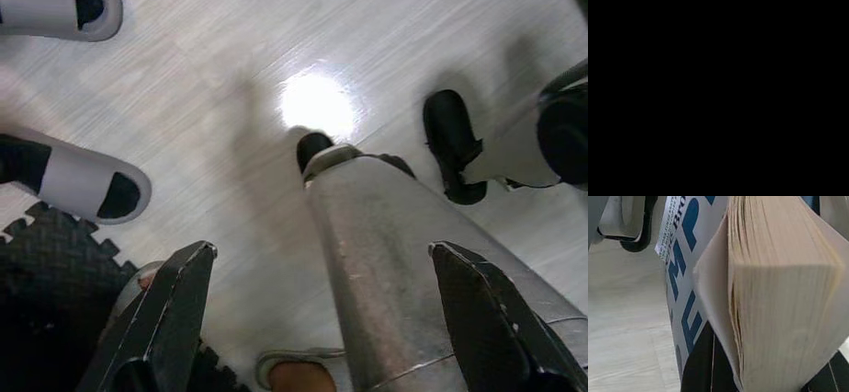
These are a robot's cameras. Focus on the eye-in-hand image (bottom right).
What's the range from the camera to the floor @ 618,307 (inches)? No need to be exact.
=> 26 in
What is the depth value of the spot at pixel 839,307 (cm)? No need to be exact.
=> 6 cm
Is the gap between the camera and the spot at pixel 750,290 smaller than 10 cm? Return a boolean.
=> true
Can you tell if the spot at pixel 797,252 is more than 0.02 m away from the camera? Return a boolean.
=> true
